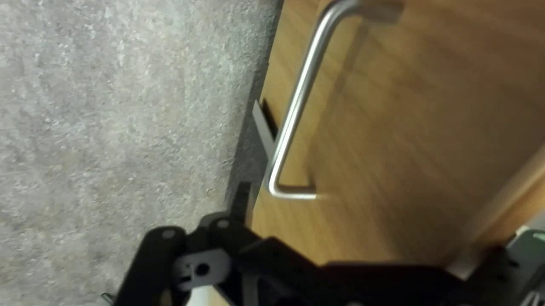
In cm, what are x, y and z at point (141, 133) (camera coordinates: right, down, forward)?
(-42.0, -6.5, 99.6)

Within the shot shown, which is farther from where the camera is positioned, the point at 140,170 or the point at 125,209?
the point at 125,209

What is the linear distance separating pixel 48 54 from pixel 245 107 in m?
0.539

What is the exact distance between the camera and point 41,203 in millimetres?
1073

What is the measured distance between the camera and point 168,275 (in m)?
0.093

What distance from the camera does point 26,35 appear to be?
0.756 meters

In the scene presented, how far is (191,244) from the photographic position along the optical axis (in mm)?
111

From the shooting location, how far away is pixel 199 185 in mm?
1193

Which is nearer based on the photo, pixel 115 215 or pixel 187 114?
pixel 187 114

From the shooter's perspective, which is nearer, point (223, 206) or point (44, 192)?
point (44, 192)

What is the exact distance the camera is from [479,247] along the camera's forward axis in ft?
0.313

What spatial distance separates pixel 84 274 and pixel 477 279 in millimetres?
1632

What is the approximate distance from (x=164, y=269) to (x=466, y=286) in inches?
3.20

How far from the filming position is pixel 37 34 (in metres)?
0.762

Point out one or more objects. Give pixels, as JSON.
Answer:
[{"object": "silvery metal bar handle", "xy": [293, 111]}]

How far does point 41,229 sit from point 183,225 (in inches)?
19.72

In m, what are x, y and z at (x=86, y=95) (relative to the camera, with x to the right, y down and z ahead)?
(-0.527, -0.162, 0.880)

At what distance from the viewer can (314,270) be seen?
0.281 ft
